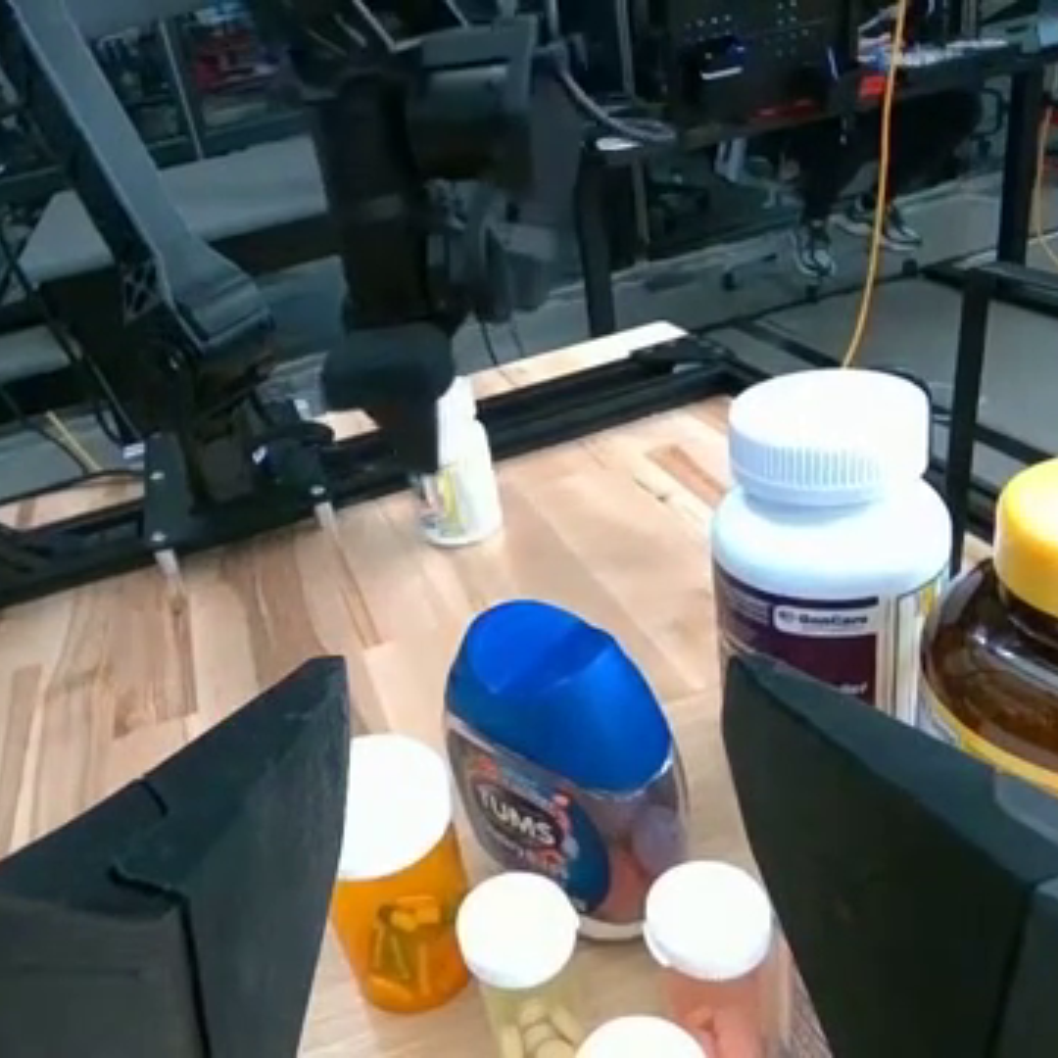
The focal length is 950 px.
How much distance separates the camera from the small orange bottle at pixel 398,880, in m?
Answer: 0.23 m
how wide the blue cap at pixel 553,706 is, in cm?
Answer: 4 cm
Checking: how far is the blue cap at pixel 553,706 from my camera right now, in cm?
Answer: 23 cm
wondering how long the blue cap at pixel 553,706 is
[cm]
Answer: 6 cm
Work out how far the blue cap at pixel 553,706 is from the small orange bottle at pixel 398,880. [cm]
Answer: 6 cm
